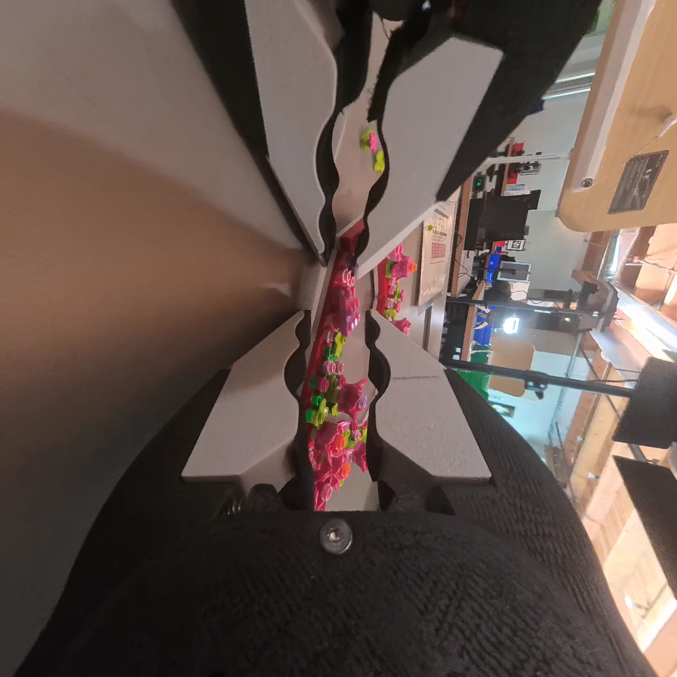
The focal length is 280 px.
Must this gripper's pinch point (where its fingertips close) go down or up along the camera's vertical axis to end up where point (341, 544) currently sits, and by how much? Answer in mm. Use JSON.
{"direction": "down", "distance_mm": 51}

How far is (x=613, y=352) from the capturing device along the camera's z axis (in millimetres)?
4056

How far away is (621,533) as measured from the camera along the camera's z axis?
4.305m

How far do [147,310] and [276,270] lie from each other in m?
0.058

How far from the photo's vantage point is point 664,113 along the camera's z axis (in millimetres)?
321

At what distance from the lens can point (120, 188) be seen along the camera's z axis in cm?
7.4

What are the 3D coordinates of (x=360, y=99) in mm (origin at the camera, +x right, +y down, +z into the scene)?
(13, -142, 169)

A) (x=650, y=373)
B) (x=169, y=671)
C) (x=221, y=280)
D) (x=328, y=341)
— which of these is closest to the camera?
(x=169, y=671)

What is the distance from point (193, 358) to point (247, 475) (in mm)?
53

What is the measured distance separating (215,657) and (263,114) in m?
0.127

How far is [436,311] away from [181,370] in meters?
0.475

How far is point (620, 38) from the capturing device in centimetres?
28.4

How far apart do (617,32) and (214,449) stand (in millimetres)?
504

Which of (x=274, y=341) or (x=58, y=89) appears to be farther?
(x=274, y=341)

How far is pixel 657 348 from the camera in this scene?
3.688m

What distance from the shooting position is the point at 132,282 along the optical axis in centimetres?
8.0

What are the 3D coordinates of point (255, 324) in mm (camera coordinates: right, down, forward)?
(-36, -6, 124)

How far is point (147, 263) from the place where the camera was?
82mm

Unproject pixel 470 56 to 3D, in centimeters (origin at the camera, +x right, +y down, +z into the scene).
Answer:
(3.2, -6.8, 6.8)

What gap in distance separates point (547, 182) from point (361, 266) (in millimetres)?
6388

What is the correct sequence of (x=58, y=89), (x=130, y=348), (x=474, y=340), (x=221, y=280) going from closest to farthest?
(x=58, y=89) < (x=130, y=348) < (x=221, y=280) < (x=474, y=340)

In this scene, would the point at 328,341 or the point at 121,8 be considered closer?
the point at 121,8

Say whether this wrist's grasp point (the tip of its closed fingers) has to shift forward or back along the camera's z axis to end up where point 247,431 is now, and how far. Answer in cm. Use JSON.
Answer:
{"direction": "back", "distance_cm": 8.0}

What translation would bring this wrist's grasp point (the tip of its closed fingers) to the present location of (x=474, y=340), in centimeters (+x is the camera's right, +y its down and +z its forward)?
(96.6, 2.5, 186.0)

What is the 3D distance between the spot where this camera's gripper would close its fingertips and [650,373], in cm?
59.5

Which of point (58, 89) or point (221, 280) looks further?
point (221, 280)

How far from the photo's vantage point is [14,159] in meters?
0.058
